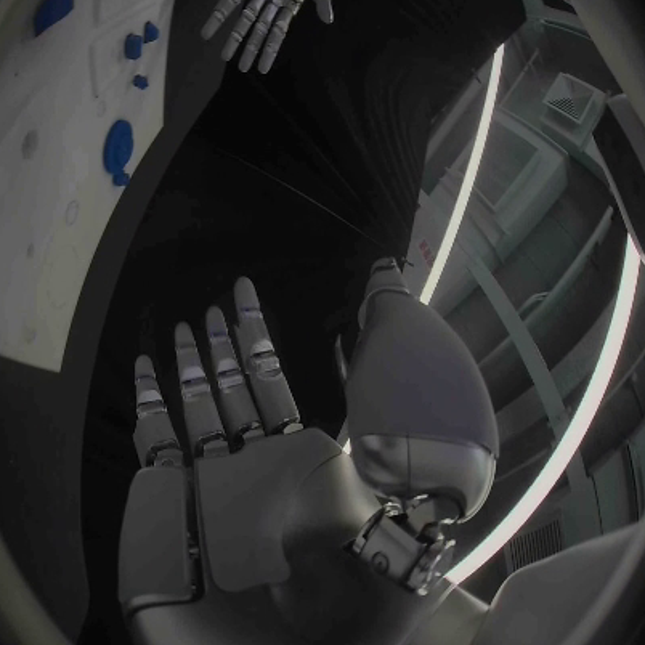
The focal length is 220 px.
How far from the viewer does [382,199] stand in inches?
41.47

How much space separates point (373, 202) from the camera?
40.76 inches

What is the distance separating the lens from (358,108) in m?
0.761

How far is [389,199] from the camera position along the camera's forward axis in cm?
107.9

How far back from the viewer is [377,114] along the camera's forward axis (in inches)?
32.59

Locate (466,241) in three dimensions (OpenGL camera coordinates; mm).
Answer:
(1660, 712, -2106)

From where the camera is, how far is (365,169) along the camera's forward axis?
905 millimetres

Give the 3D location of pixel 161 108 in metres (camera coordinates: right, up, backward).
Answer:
(-0.317, 0.340, -0.265)

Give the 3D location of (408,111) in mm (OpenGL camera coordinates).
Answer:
(512, 948, -946)

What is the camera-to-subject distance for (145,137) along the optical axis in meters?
0.260

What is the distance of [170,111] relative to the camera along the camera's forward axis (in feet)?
1.011

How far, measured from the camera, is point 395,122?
91.2cm
